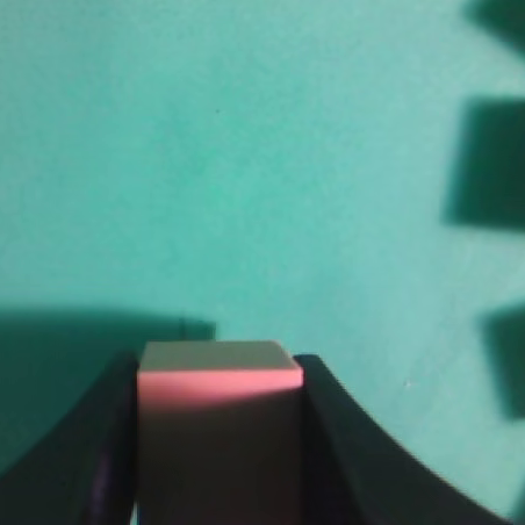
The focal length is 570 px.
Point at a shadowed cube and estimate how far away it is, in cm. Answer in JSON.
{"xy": [220, 403], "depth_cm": 10.1}
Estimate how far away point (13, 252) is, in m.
0.142
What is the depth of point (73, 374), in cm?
14.7
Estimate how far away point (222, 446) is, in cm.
10.1
